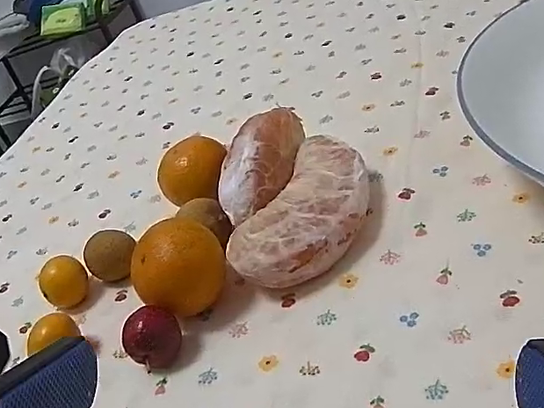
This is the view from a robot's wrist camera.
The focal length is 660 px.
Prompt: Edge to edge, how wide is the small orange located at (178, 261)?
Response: I'd put it at 4.0 centimeters.

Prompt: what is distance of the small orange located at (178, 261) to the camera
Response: I'd say 26.1 centimeters.

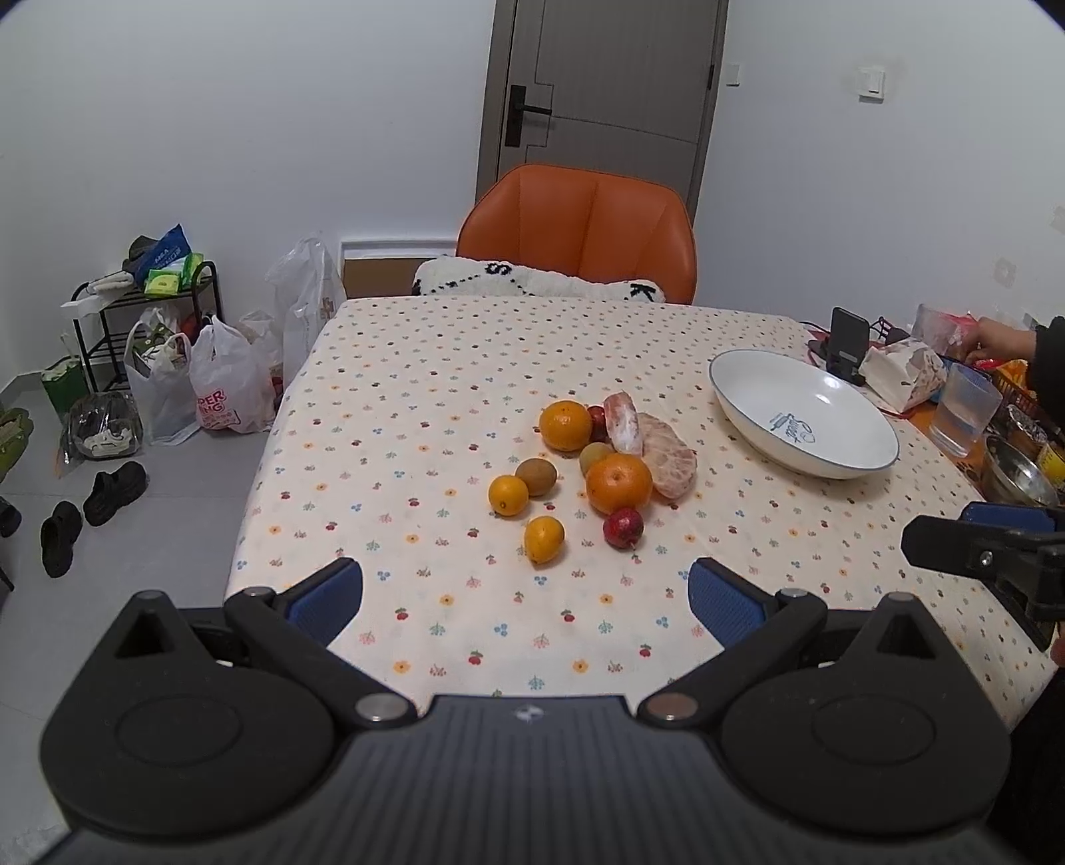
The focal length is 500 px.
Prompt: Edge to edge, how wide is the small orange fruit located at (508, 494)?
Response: I'd put it at 2.6 centimeters.

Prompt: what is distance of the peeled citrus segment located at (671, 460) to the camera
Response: I'd say 35.2 centimeters.

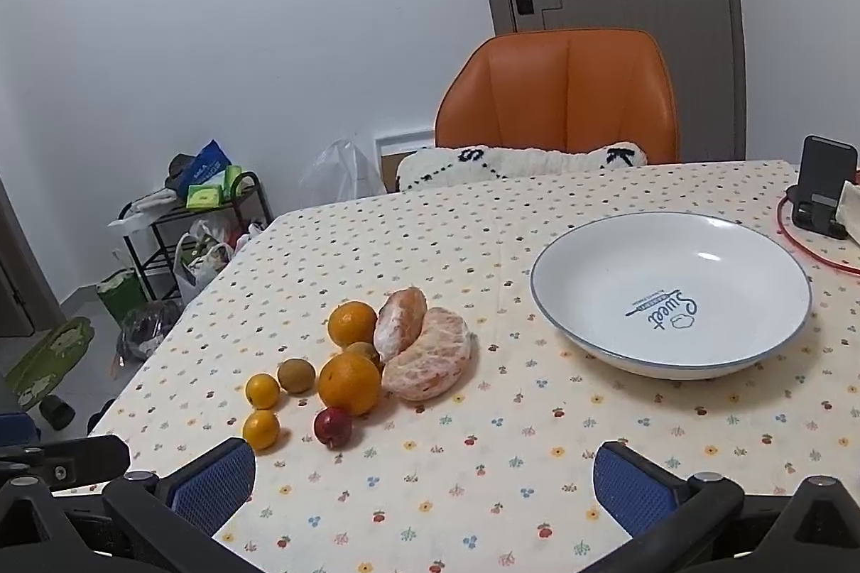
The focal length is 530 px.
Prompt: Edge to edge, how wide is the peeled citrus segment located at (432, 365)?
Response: I'd put it at 4.1 centimeters.

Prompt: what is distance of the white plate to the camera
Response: I'd say 38.7 centimeters.

